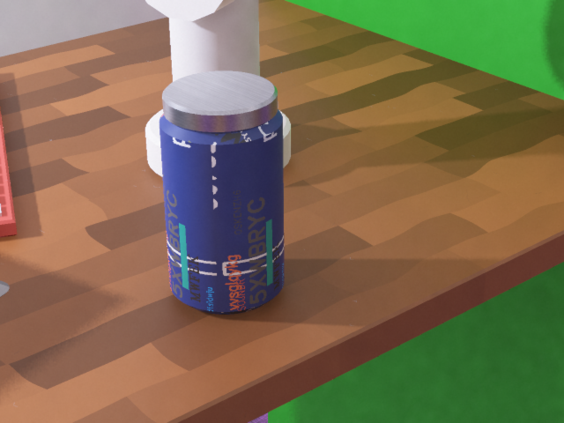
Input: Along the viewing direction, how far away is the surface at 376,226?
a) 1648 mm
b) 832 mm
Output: b
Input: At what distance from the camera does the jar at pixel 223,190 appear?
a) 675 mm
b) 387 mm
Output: a
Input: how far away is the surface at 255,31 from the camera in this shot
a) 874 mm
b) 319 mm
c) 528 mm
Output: a
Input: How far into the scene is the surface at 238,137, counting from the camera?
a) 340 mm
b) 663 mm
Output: b
